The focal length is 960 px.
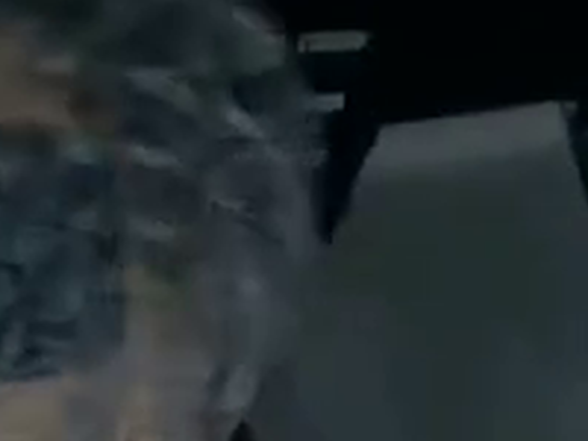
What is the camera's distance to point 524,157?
180.0cm

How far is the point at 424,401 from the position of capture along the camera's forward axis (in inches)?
52.46

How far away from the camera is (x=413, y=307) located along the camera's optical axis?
1464mm

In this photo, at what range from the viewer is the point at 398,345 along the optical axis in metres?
1.398

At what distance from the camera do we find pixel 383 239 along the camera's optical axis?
5.101 feet

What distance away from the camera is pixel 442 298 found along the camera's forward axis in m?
1.492

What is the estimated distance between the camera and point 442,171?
171.0cm

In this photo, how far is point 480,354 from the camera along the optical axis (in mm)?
1430

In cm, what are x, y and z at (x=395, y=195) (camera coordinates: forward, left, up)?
(164.0, -15.3, 3.7)

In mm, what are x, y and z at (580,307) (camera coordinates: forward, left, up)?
(1561, -415, -135)

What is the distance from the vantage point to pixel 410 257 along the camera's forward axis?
1.538 metres
